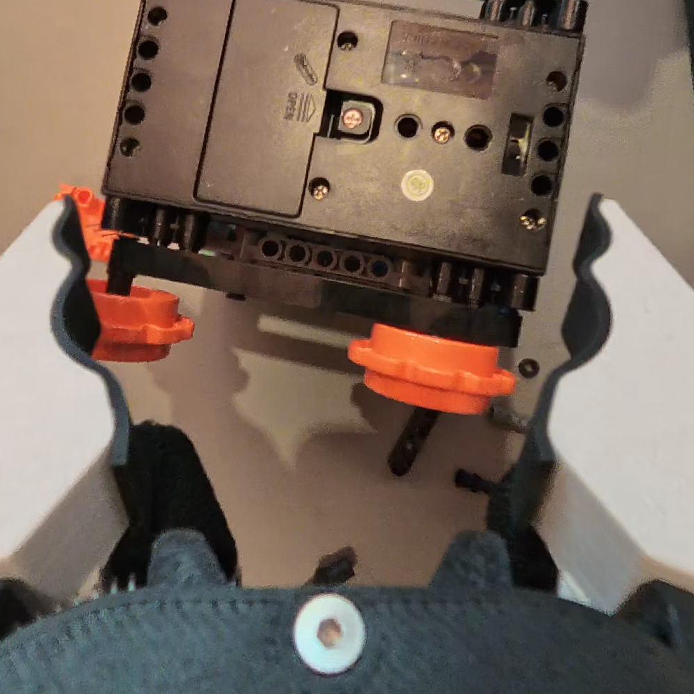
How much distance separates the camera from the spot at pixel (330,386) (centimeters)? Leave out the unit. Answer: 23.9
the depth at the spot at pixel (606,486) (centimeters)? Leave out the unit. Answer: 7.0
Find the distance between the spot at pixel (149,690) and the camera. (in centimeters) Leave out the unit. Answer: 5.2
